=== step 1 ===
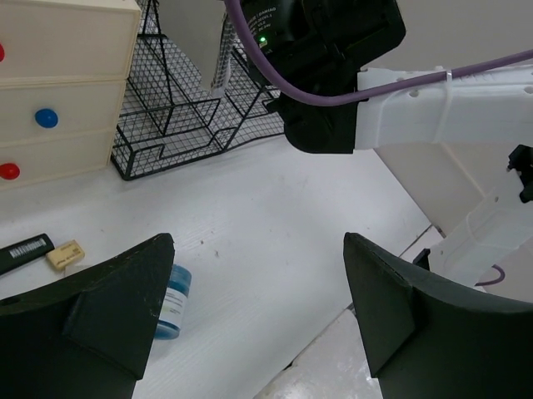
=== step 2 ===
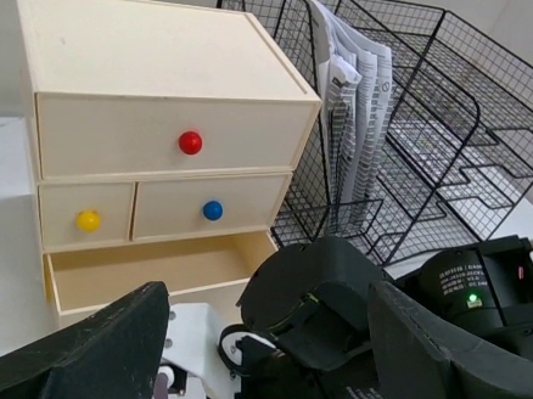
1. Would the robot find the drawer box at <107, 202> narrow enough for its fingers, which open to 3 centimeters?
No.
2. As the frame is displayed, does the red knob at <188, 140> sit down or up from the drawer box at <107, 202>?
Up.
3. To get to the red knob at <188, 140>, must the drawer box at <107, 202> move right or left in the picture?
Right.
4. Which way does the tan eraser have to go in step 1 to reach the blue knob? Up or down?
Up.
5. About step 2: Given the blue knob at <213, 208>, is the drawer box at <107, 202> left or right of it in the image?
Left.
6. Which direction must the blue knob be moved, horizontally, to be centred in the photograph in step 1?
Right.
